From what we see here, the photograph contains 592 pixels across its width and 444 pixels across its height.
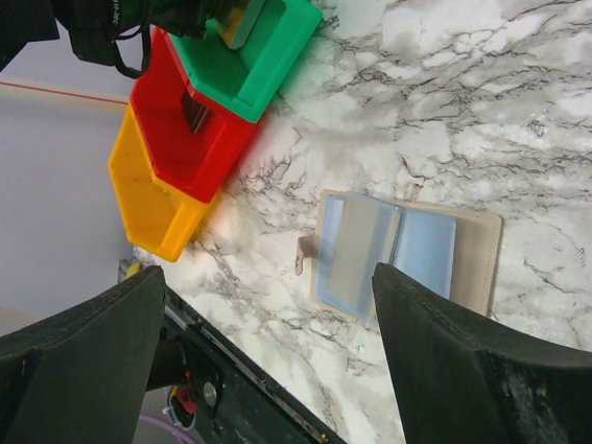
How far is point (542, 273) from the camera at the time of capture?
240 mm

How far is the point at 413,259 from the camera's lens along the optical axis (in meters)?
0.29

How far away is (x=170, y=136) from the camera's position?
504 millimetres

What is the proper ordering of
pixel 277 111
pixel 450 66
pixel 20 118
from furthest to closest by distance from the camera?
1. pixel 20 118
2. pixel 277 111
3. pixel 450 66

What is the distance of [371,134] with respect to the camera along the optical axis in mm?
331

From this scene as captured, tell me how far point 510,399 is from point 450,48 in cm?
27.4

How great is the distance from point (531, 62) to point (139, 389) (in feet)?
0.87

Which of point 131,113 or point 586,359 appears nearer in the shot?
point 586,359

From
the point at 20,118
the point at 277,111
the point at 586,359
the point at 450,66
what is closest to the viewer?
the point at 586,359

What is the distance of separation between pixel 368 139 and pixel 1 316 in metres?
0.38

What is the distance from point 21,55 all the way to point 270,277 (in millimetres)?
524

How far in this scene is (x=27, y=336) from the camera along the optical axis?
0.08 meters

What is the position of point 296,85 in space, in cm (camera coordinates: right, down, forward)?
(0.0, -13.3, 39.9)

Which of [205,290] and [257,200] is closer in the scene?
[257,200]

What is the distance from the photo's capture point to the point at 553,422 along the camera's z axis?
0.182 feet

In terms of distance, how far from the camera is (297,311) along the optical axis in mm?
401

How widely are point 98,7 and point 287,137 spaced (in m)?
0.20

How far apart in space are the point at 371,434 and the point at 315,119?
27.4cm

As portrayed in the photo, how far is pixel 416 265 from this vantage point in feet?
0.96

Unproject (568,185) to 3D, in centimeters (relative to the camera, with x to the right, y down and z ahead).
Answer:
(15.2, -2.0, 23.0)

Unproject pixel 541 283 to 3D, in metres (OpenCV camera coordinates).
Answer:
(0.143, 0.036, 0.241)

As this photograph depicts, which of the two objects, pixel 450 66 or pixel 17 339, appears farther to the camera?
pixel 450 66

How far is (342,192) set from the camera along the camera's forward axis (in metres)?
0.35
